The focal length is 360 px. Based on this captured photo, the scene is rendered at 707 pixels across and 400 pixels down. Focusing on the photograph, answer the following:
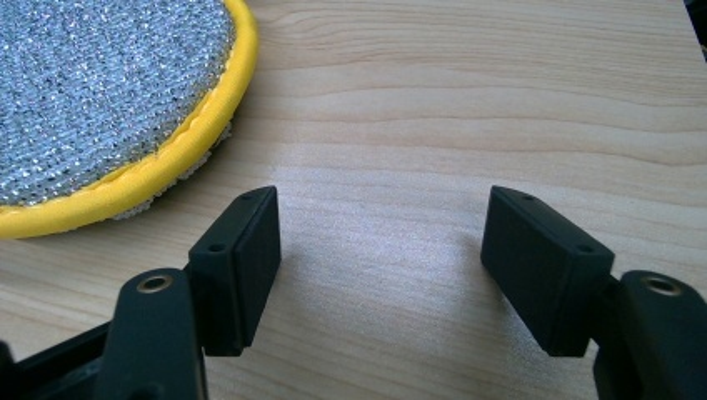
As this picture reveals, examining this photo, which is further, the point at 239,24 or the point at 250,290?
the point at 239,24

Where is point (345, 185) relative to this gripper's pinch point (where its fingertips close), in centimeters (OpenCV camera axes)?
(-1.1, -1.1, 1.0)

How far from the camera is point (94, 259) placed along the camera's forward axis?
11.2cm

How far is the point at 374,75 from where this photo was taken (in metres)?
0.146

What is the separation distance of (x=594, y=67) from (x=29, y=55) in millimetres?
203

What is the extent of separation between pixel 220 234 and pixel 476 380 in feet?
0.242

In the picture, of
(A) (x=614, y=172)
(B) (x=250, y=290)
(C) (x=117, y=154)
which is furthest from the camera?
(A) (x=614, y=172)

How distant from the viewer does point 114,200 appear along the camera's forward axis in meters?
0.095

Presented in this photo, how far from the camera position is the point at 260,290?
78 mm

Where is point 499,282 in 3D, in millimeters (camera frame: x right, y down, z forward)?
(38, 22, 95)

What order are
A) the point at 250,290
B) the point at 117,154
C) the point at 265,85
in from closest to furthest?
the point at 250,290 → the point at 117,154 → the point at 265,85

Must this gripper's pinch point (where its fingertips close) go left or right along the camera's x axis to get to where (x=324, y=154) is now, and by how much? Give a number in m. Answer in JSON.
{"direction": "left", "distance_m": 0.019}

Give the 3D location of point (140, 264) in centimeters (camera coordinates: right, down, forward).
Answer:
(-6.5, 2.0, 11.0)

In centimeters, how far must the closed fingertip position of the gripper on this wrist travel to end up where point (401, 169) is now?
2.2

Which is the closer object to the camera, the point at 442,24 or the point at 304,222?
the point at 304,222

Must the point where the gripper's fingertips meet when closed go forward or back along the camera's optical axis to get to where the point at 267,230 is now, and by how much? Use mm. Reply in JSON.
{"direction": "back", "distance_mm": 29}

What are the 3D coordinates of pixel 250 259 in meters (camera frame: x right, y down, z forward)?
(-0.020, 0.012, 0.072)

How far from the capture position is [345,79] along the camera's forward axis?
146 millimetres

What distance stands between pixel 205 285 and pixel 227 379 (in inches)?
1.73

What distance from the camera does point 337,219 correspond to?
11.6 centimetres

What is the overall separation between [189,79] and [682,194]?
0.160 metres

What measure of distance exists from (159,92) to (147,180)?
0.091ft

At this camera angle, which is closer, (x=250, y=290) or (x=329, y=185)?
(x=250, y=290)

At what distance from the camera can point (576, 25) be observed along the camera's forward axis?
0.519 feet

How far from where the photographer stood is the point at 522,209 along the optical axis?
0.259 ft

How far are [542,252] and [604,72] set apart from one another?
0.378 feet

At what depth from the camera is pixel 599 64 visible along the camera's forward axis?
0.146m
